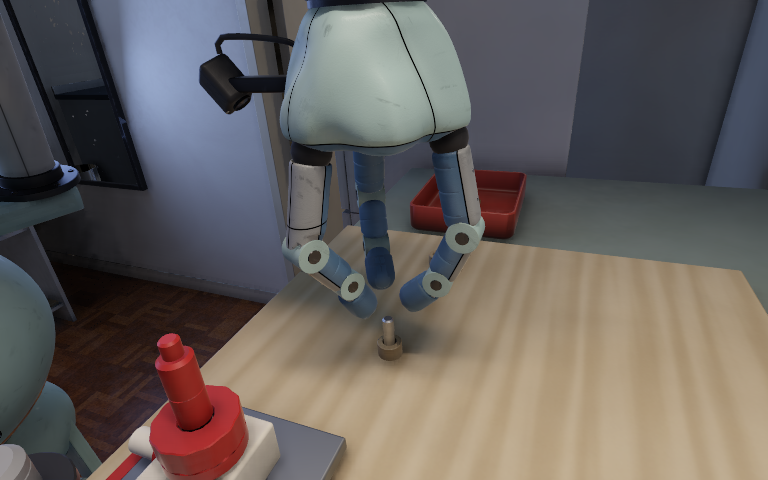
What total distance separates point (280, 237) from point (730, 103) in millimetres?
1444

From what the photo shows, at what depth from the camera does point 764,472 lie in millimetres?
204

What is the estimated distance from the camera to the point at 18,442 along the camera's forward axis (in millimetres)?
506

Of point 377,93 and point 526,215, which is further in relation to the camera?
point 526,215

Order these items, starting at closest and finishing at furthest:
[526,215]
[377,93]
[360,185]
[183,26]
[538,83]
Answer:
[377,93] → [360,185] → [526,215] → [538,83] → [183,26]

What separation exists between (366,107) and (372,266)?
0.124m

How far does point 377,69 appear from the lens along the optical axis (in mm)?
176

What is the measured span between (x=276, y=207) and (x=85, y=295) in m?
1.170

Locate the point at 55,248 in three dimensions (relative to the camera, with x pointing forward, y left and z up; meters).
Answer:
(2.388, 1.777, -0.046)

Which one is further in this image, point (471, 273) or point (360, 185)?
point (471, 273)

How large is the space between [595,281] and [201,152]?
5.426ft

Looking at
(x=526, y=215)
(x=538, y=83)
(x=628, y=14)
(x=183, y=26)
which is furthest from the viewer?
(x=183, y=26)

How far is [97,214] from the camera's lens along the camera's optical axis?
6.951ft

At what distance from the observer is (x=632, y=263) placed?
0.371 meters

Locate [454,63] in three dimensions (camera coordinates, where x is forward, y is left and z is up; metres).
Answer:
(0.194, -0.031, 0.077)

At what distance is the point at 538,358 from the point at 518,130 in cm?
41.8

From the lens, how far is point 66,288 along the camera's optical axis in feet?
7.148

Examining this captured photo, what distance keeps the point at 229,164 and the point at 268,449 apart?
5.310 feet

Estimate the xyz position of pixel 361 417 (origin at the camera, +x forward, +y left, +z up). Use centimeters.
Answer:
(24.6, 1.3, -9.9)

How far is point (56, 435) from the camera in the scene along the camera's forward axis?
54.6 cm

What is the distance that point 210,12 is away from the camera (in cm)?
142.6

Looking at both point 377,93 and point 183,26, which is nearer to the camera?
point 377,93

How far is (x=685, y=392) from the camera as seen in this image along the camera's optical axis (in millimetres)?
248
